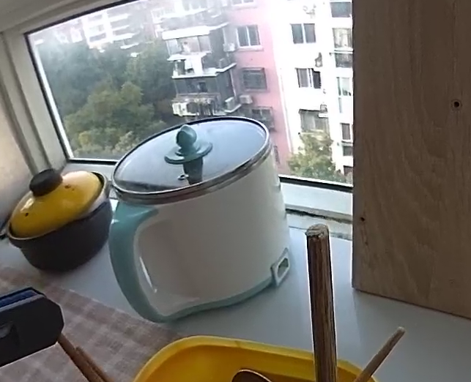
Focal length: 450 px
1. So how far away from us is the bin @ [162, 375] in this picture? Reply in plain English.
Close to 0.247 meters.
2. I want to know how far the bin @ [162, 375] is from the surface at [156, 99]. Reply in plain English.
It's about 0.516 meters.
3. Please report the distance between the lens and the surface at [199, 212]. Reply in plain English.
0.406 meters, roughly.
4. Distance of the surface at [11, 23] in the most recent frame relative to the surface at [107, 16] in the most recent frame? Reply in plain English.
About 0.193 meters apart.
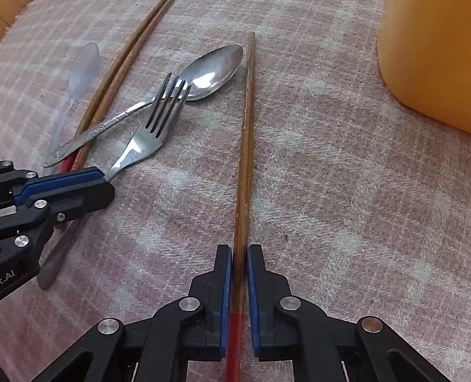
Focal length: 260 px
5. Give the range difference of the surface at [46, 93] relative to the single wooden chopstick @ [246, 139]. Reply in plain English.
0.060 meters more distance.
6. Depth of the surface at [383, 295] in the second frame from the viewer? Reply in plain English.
Close to 0.108 meters.
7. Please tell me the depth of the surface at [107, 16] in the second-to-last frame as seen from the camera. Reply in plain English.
It's about 0.647 meters away.
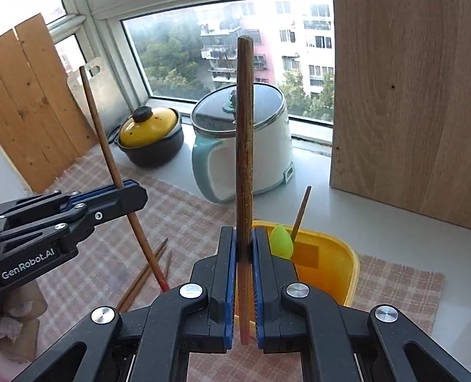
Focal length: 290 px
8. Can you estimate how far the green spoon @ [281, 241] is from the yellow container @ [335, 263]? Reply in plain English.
Around 0.070 meters, point to point.
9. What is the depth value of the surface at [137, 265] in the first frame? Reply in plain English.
Approximately 0.402 meters.
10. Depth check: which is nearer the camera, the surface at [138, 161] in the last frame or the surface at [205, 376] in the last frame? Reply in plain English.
The surface at [205, 376] in the last frame is closer.
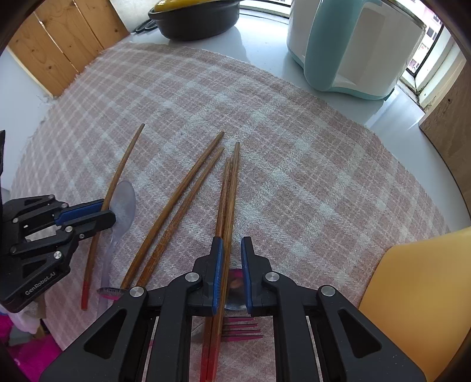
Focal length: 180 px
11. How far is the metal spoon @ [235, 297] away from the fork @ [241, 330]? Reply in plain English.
Just about 0.032 meters.
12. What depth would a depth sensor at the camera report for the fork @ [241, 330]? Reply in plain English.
I'd estimate 0.114 meters.
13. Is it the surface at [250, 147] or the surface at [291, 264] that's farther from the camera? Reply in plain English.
It would be the surface at [250, 147].
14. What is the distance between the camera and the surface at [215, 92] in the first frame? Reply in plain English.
I'd say 0.624 meters.
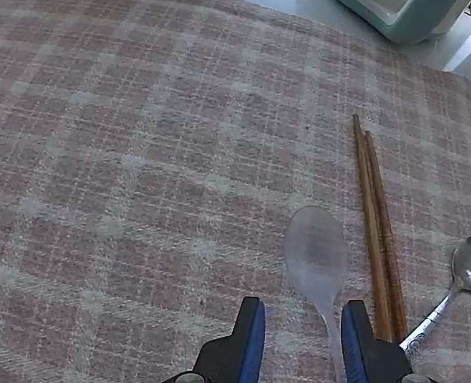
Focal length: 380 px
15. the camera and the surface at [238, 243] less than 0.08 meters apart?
No.
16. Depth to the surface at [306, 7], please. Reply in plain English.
About 0.325 meters from the camera.
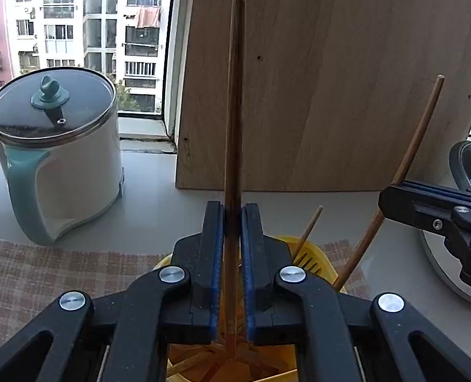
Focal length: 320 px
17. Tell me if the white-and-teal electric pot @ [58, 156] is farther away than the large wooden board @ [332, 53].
No.
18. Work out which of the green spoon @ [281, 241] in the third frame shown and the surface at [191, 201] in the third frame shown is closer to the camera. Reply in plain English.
The closer one is the green spoon @ [281, 241] in the third frame shown.
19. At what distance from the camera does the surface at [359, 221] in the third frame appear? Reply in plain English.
About 0.439 meters.
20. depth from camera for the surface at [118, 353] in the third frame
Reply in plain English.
0.067 meters or so.
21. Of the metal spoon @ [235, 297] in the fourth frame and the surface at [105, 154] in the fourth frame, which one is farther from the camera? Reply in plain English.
The surface at [105, 154] in the fourth frame is further.
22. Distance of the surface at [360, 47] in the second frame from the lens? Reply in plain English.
0.142 meters, roughly.
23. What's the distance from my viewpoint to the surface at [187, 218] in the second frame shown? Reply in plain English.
Roughly 0.138 meters.
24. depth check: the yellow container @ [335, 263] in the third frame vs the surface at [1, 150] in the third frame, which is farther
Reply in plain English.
The surface at [1, 150] in the third frame is further.
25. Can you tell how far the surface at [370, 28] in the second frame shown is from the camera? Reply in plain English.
Close to 0.145 meters.
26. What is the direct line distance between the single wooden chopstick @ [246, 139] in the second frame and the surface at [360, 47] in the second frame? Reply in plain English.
It comes to 0.104 meters.
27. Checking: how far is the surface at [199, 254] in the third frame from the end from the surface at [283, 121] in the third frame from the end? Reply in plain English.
My estimate is 0.141 meters.
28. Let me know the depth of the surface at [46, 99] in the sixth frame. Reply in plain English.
Somewhere near 0.311 meters.
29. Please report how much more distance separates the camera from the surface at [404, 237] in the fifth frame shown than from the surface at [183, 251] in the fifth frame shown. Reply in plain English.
I'd say 0.029 meters.
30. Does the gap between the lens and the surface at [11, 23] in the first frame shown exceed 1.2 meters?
No.
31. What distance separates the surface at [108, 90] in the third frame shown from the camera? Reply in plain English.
The surface at [108, 90] in the third frame shown sits about 0.778 meters away.
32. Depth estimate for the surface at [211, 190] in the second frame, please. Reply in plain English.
The depth is 0.139 meters.
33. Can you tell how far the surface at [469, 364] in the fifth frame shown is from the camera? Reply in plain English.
0.181 meters from the camera.
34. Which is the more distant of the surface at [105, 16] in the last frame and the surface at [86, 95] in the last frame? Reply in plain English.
I'd go with the surface at [105, 16] in the last frame.
